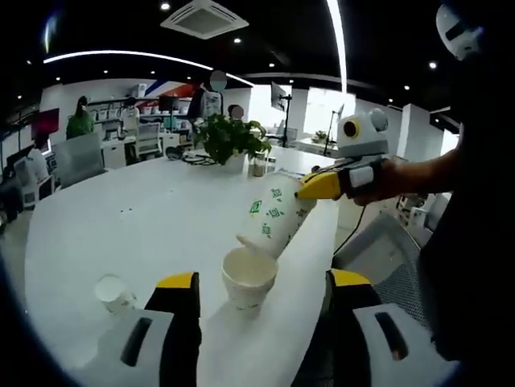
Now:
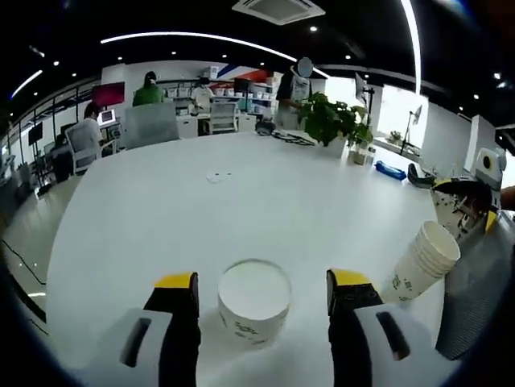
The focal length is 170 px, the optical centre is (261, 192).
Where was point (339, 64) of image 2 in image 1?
[263, 72]
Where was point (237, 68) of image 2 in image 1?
[166, 83]
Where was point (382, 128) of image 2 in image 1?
[308, 129]
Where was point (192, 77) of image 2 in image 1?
[121, 97]
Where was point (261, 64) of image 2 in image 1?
[188, 78]
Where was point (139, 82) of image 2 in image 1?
[73, 107]
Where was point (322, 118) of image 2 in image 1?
[217, 140]
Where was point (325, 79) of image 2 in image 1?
[250, 87]
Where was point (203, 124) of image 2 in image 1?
[129, 148]
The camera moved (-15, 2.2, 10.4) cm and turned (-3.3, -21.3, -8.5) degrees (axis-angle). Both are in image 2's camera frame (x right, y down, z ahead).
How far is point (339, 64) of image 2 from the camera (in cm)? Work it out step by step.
In image 1: (263, 72)
Lens distortion: too large to triangulate
Depth ≈ 380.9 cm
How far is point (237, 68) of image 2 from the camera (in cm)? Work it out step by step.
In image 1: (166, 83)
Lens distortion: too large to triangulate
Depth ≈ 467.1 cm
